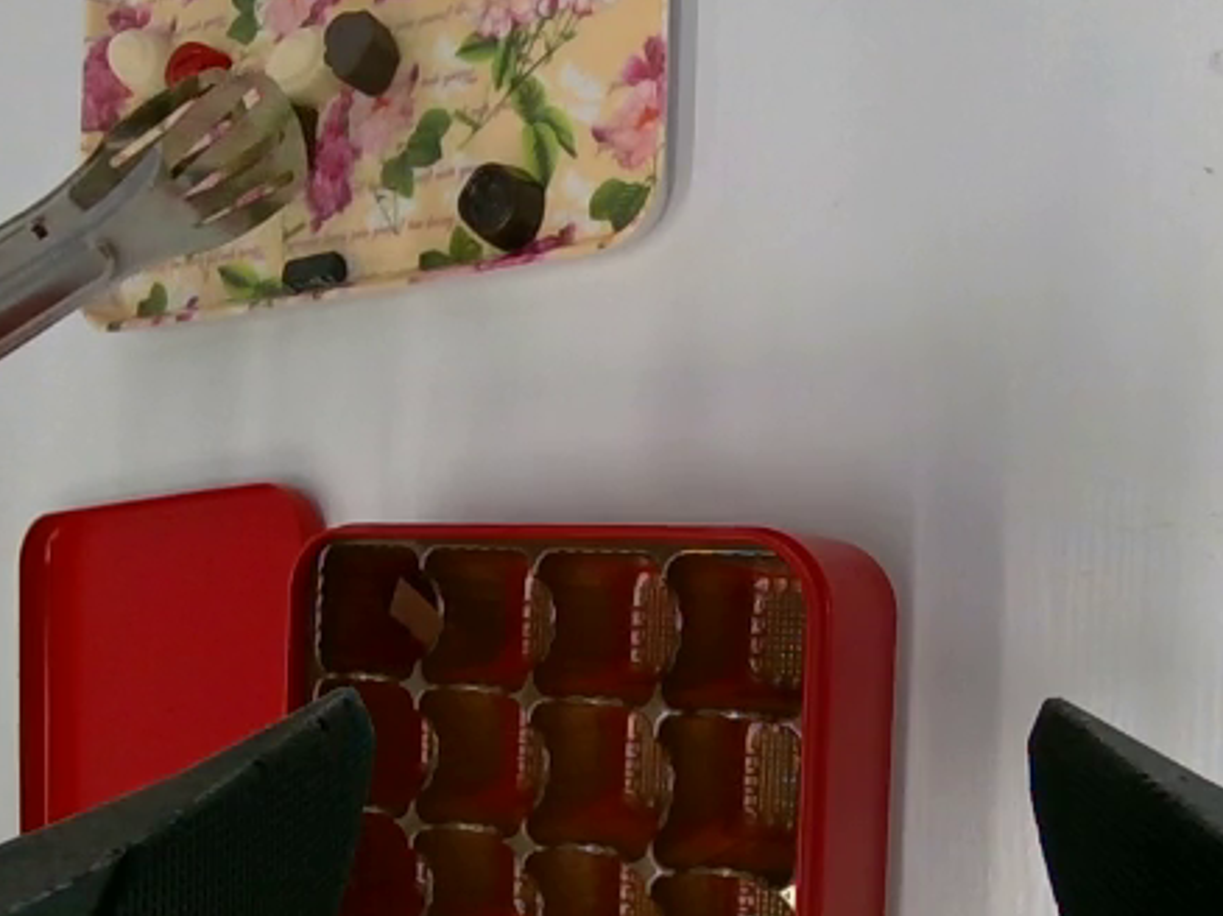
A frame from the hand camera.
To get to the flowered tray at (534, 46), must the red box at (182, 624) move right or left in the picture?
right
To bring the chocolate at (361, 46) over to the red box at (182, 624), does the robot need to move it down or up in the image?
down
To get the flowered tray at (534, 46) to the red box at (182, 624), which way does it have to go in the frame: down or up?
down
Is the chocolate at (361, 46) too wide to fit between gripper fingers that open to 12 mm?
Yes.
In which horizontal direction must the chocolate at (361, 46) be translated to be centred in the frame?
right
